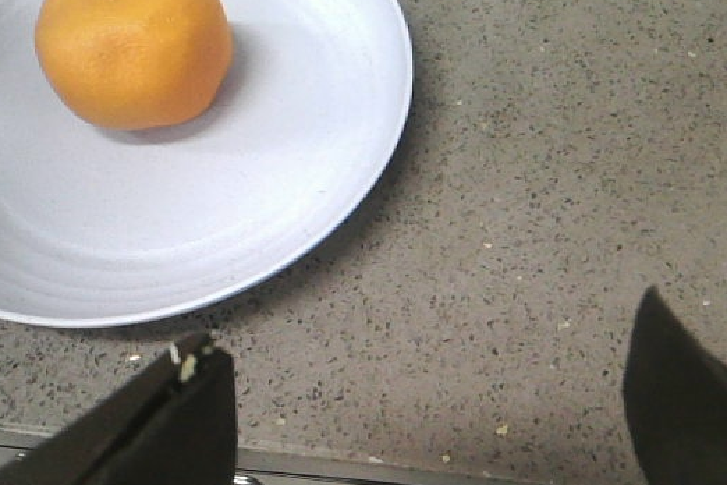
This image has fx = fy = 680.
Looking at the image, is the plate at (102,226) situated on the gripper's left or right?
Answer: Looks like left.
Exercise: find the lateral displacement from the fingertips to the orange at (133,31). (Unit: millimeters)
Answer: 108 mm left or so.
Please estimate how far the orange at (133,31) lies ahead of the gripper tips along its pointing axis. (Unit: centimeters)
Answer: Approximately 16.3 cm.
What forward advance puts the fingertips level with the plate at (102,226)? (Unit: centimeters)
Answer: The plate at (102,226): 16.0 cm.
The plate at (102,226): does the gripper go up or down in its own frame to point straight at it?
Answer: You'd move down.
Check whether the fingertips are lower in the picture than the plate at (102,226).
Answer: Yes.
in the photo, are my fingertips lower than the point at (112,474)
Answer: No.
